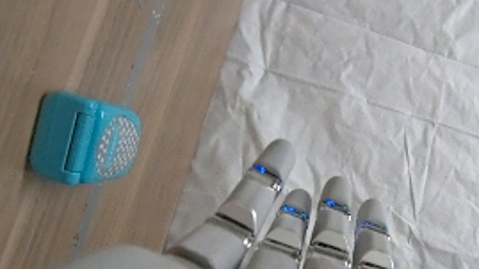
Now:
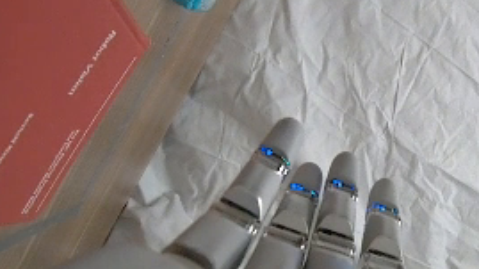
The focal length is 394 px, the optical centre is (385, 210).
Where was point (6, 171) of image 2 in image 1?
out of view
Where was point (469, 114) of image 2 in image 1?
out of view
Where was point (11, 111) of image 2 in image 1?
out of view
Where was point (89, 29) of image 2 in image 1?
out of view
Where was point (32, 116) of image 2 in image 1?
out of view
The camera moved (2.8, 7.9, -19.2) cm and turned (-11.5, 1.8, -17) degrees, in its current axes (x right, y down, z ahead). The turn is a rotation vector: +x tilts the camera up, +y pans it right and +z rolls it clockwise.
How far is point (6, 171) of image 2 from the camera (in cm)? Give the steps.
In image 1: out of view, so can't triangulate
Depth by eye ≈ 23.3 cm
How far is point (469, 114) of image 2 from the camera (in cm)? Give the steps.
In image 1: out of view, so can't triangulate
Depth by eye ≈ 90.7 cm
